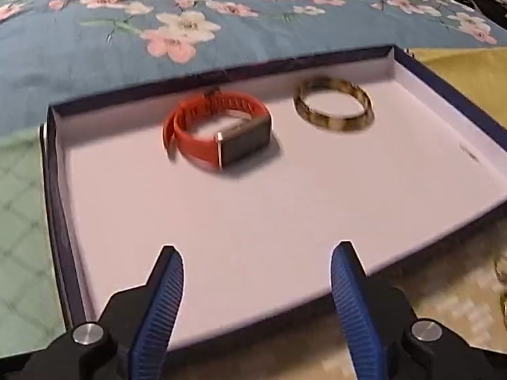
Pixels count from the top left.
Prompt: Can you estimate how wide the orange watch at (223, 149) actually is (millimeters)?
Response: About 68 millimeters.

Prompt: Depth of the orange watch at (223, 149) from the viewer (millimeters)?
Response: About 248 millimeters.

